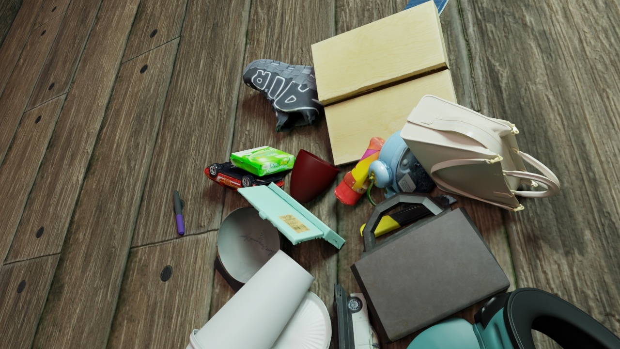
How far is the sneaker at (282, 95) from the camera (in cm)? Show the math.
Edges: (243, 81), (316, 81)
Actual span parallel to the image plane ≈ 16.4 cm
Apparent span = 316 - 243 = 73 px
Focal length ≈ 440 px
Depth = focal length · actual span / apparent span = 440 · 16.4 / 73 = 98.8 cm
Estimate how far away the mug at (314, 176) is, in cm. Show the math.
Edges: (321, 158), (298, 201)
Actual span parallel to the image plane ≈ 9.7 cm
Apparent span = √((321 - 298)² + (201 - 158)²) = 49 px
Depth = focal length · actual span / apparent span = 440 · 9.7 / 49 = 87.1 cm
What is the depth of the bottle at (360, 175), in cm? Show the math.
Edges: (385, 140), (340, 201)
Actual span parallel to the image plane ≈ 13.8 cm
Apparent span = √((385 - 340)² + (201 - 140)²) = 76 px
Depth = focal length · actual span / apparent span = 440 · 13.8 / 76 = 79.9 cm
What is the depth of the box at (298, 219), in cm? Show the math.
Edges: (237, 190), (345, 241)
Actual span parallel to the image plane ≈ 22.0 cm
Apparent span = √((345 - 237)² + (241 - 190)²) = 119 px
Depth = focal length · actual span / apparent span = 440 · 22.0 / 119 = 81.3 cm
